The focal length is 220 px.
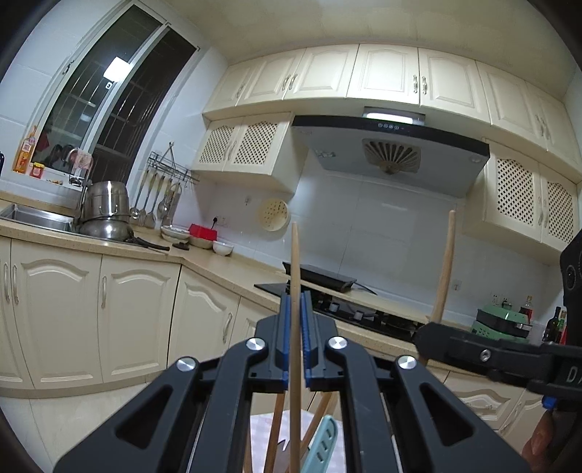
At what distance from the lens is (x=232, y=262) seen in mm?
1366

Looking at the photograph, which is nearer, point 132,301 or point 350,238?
point 132,301

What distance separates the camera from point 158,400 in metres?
0.049

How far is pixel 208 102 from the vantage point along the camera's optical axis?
55.58 inches

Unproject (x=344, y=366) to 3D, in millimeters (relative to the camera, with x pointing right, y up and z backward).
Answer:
(18, -44, -70)

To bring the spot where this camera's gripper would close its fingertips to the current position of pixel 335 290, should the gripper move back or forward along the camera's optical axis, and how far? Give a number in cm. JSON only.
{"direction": "forward", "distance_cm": 71.3}

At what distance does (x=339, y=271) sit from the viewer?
127.3cm

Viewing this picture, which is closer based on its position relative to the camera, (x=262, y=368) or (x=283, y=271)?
(x=262, y=368)

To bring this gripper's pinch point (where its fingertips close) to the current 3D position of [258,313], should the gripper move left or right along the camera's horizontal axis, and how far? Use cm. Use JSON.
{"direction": "left", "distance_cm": 12.9}

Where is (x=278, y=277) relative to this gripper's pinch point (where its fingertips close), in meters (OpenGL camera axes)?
(-0.087, -0.162, -1.161)

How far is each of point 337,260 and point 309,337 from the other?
4.044 feet

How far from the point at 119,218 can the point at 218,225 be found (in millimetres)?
907

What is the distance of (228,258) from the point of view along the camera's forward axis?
1.515 m

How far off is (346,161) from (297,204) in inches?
16.82

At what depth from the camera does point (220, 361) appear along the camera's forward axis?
70mm

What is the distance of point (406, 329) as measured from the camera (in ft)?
2.582

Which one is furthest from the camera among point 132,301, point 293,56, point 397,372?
point 293,56

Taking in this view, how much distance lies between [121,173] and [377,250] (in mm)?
1713

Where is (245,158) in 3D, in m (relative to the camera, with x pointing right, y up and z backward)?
(-0.292, 0.518, -1.281)

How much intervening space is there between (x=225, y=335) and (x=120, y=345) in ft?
1.817

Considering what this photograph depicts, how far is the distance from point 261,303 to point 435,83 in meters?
1.320

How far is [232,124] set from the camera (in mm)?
1397

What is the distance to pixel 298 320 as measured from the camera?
10.7 cm

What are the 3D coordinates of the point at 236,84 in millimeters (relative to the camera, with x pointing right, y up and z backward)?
(-414, 1164, -1302)

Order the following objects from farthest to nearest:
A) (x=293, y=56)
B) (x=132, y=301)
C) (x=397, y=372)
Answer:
(x=293, y=56) → (x=132, y=301) → (x=397, y=372)

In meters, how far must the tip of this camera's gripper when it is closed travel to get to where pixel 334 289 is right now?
0.742

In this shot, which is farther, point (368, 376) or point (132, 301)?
point (132, 301)
